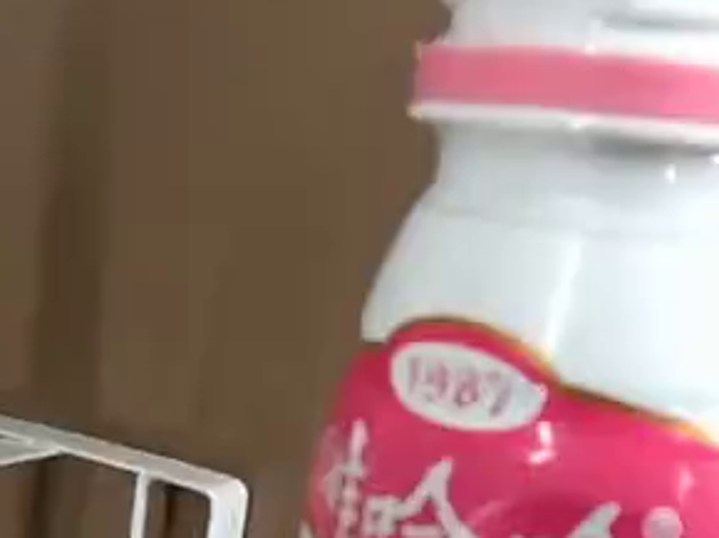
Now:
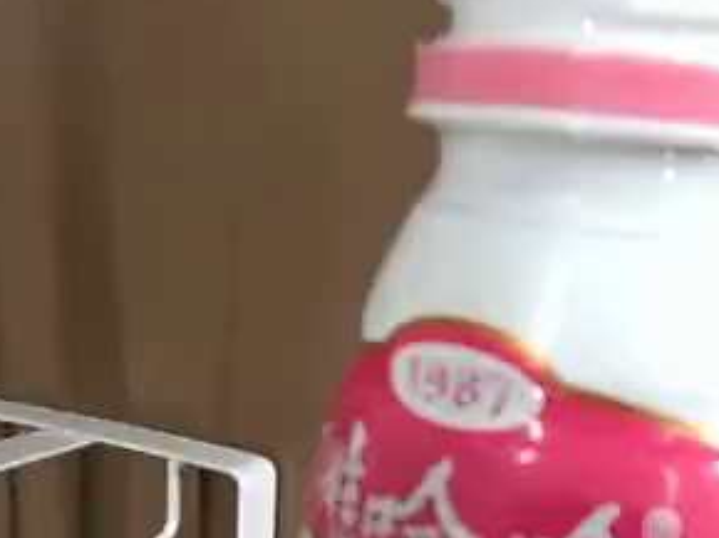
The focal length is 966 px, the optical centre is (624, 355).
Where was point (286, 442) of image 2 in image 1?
[261, 464]
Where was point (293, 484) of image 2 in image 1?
[263, 507]
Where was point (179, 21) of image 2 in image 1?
[197, 40]
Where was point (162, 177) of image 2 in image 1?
[161, 191]
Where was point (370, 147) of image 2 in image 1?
[379, 177]
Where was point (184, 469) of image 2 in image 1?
[153, 485]
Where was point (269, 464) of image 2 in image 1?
[241, 486]
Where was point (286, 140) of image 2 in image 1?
[294, 163]
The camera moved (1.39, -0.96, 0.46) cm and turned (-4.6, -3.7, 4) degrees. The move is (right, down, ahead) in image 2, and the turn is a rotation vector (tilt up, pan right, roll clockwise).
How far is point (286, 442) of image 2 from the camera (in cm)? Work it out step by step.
Match in image 1: (261, 464)
Lens distortion: small
Without the rotation = (261, 464) rotated by (4.6, 3.7, -4) degrees = (338, 407)
Disparity in x = 338 - 286 = 52 px
Pixels from centre = 338 - 624 = -286 px
Depth = (focal length × move right - pixels from centre × move ahead) / disparity = (966 × 1.39 - (-286) × 0.46) / 52 = (1342.74 - (-131.56)) / 52 = 1474.3 / 52 = 28.4 cm
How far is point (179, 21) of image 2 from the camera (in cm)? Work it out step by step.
Match in image 1: (197, 40)
Lens distortion: small
Without the rotation = (197, 40) rotated by (4.6, 3.7, -4) degrees = (235, -9)
Disparity in x = 235 - 179 = 56 px
Pixels from centre = 235 - 624 = -389 px
Depth = (focal length × move right - pixels from centre × move ahead) / disparity = (966 × 1.39 - (-389) × 0.46) / 56 = (1342.74 - (-178.94)) / 56 = 1521.68 / 56 = 27.2 cm
